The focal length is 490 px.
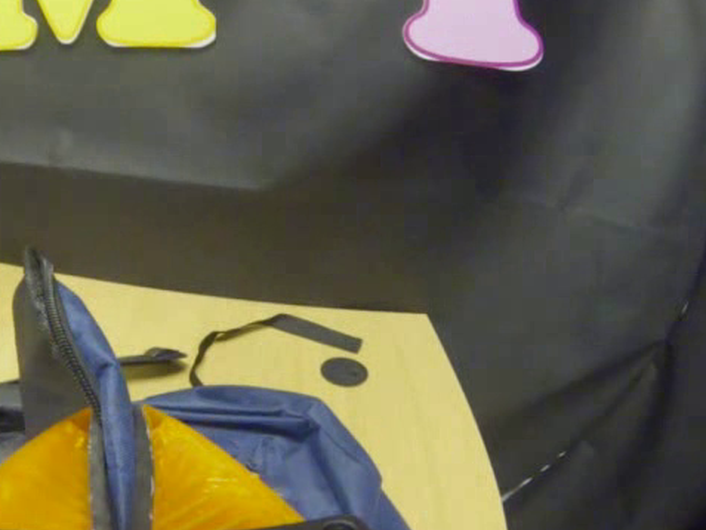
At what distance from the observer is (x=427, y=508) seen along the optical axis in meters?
0.386

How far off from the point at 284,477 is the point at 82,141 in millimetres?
482

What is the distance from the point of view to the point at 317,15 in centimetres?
47.1

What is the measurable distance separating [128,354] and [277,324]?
0.633 feet

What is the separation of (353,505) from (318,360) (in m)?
0.264

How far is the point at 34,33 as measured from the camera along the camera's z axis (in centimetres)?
44.3

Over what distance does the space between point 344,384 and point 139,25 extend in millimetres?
512

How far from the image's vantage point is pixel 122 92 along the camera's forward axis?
1.597 feet

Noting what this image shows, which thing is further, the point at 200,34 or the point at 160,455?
the point at 200,34

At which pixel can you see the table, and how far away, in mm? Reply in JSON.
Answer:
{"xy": [401, 398], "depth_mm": 527}

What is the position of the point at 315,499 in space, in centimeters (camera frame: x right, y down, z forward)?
(-0.7, 18.8, 31.8)

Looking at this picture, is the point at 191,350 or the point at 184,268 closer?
the point at 191,350

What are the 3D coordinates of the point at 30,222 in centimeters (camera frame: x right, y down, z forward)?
(-42.7, -6.5, 54.5)

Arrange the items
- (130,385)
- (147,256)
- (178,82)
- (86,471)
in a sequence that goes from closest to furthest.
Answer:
(86,471)
(130,385)
(178,82)
(147,256)

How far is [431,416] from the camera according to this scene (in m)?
0.509

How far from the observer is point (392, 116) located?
52.3 centimetres

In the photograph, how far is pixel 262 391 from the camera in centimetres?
40.6

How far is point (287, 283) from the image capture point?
0.636 meters
